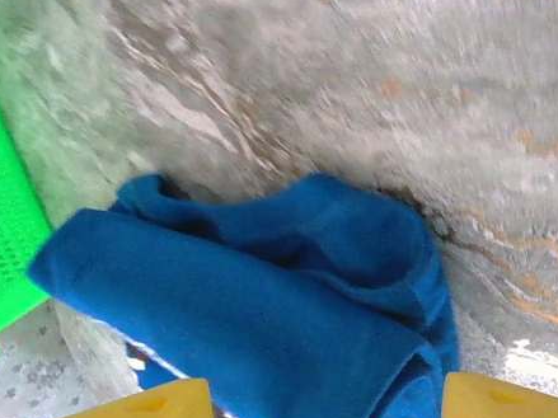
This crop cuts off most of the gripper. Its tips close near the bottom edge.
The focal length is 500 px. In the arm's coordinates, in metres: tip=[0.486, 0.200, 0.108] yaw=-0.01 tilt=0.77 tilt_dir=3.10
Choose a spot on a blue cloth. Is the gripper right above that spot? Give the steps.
Blue cloth: at (301, 299)
Where the gripper would land: (523, 241)
Gap right in the image ≈ -0.062 m
Gap up in the image ≈ -0.031 m
Image right, in the arm's axes = (cos(yaw), sin(yaw)) = (cos(-0.01), sin(-0.01)) = (1.000, -0.010)
Image up, in the arm's axes = (-sin(yaw), cos(yaw)) = (0.010, 1.000)
Move = gap right × image right + gap up × image up = -0.062 × (1.000, -0.010) + (-0.031) × (0.010, 1.000) = (-0.062, -0.030) m
Target = tip + move = (0.486, 0.200) + (-0.062, -0.030) = (0.424, 0.170) m
Distance to move = √((-0.062)² + (-0.030)²) = 0.069 m
Lined up (within 0.02 m)? 0.069 ≥ 0.02, so no
